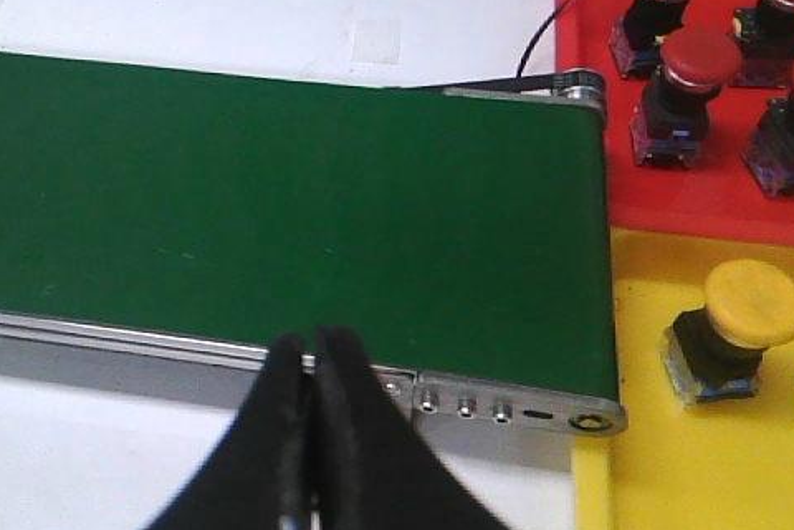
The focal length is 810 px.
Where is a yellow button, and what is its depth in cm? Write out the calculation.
Location: (758, 308)
Endpoints: (755, 260), (755, 348)
Size in the image = 348 - 260 = 88 px
Real size: about 3.6 cm
Depth = focal length * real size / size in the image = 810 * 3.6 / 88 = 33.1 cm
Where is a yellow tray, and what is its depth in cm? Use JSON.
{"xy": [717, 494], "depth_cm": 35.2}
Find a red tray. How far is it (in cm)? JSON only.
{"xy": [713, 199], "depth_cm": 44.2}
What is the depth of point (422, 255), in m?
0.352
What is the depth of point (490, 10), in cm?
54.3
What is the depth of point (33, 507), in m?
0.363
